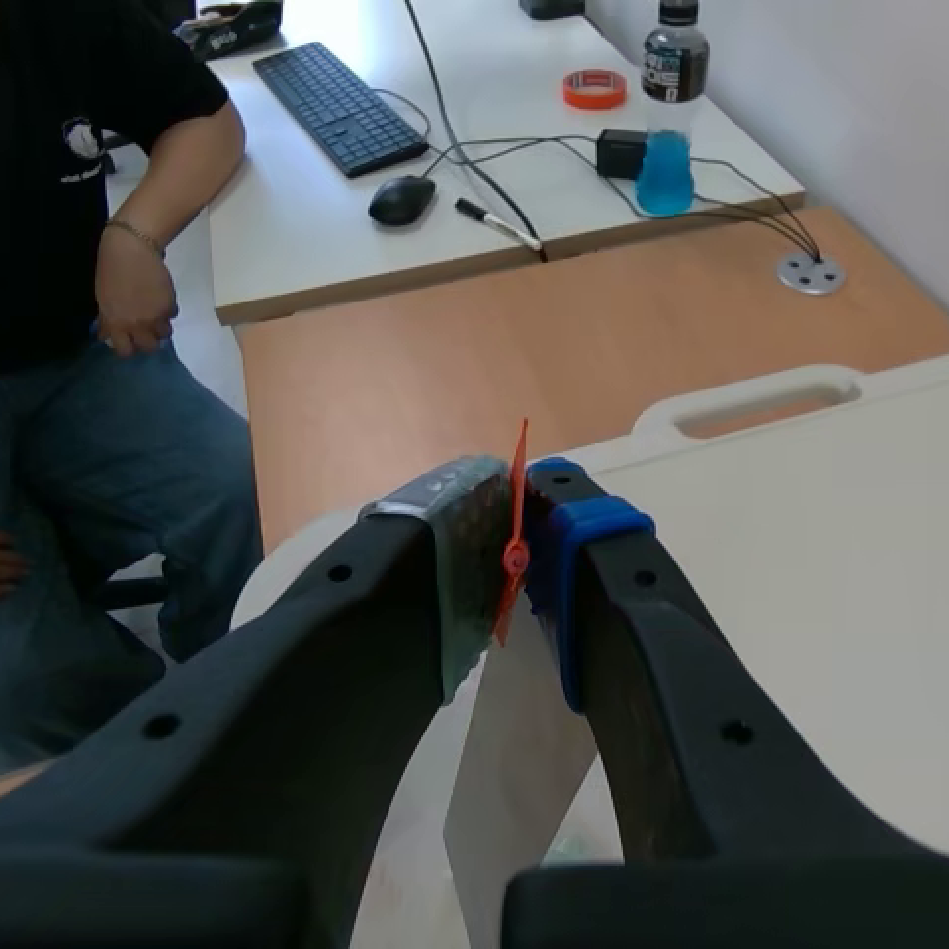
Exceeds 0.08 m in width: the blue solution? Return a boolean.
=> false
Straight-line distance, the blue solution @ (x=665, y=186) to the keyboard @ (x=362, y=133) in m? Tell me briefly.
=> About 0.411 m.
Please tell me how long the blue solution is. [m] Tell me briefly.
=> Probably 0.088 m.
